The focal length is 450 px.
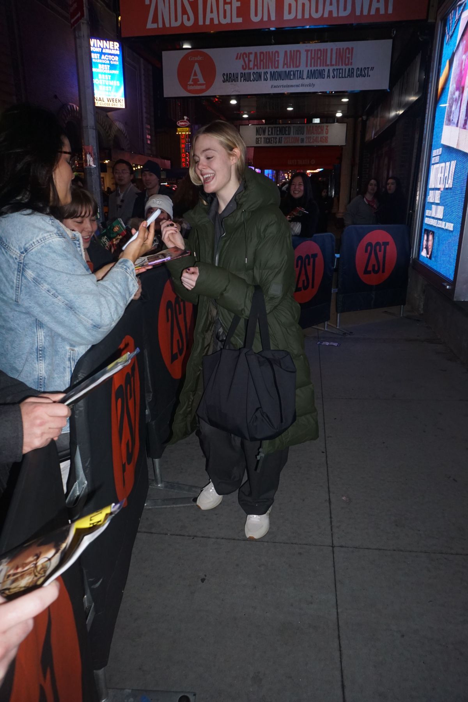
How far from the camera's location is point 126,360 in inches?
50.0

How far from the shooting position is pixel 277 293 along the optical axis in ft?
7.34

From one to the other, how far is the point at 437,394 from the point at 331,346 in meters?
1.70

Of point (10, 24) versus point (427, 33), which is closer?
point (427, 33)

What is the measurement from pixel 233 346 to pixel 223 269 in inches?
17.6

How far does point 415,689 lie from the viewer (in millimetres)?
1783

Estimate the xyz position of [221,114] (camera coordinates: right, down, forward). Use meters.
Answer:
(-0.70, -13.43, 25.45)

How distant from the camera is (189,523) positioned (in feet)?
8.95

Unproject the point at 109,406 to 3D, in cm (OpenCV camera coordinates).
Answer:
(-45, 20, 162)

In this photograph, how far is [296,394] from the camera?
8.02 feet

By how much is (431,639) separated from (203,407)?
1469 millimetres

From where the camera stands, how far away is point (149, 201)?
178 inches

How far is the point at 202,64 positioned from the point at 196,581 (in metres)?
8.39

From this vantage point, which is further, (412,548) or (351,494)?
(351,494)

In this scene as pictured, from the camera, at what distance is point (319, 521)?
272cm

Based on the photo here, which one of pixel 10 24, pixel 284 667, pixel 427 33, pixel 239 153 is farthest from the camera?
pixel 10 24

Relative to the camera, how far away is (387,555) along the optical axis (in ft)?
8.02

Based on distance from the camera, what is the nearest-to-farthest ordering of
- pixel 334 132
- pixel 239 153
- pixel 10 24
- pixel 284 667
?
pixel 284 667
pixel 239 153
pixel 10 24
pixel 334 132

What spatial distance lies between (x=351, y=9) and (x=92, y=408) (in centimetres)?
767

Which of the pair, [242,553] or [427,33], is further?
[427,33]

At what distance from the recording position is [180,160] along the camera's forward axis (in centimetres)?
2636

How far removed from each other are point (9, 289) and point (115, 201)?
572 centimetres

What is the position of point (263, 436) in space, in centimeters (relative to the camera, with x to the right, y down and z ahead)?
(15, 42, 222)
